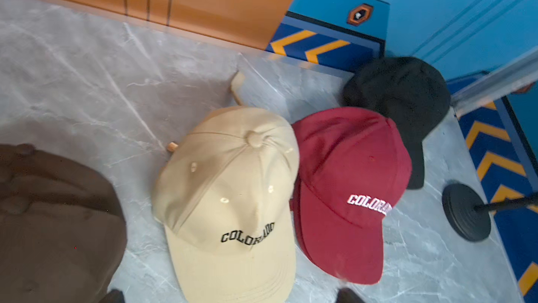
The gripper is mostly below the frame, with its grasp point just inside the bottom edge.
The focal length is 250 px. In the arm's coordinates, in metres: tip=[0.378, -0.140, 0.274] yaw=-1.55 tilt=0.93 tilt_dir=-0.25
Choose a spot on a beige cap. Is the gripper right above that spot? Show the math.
Beige cap: at (231, 211)
Going straight down, the gripper lands at: (163, 285)
Gap right in the image ≈ 0.054 m
Gap up in the image ≈ 0.070 m
Image right, in the arm's axes = (cos(yaw), sin(yaw)) = (cos(-1.55), sin(-1.55)) = (0.021, -1.000)
Image up, in the arm's axes = (-sin(yaw), cos(yaw)) = (1.000, 0.021)
Move = gap right × image right + gap up × image up = 0.054 × (0.021, -1.000) + 0.070 × (1.000, 0.021) = (0.071, -0.053) m
New position = tip + move = (0.378, -0.140) + (0.071, -0.053) = (0.449, -0.193) m
Distance to move = √(0.071² + (-0.053)²) = 0.089 m
Lined up (within 0.02 m)? 0.089 ≥ 0.02, so no
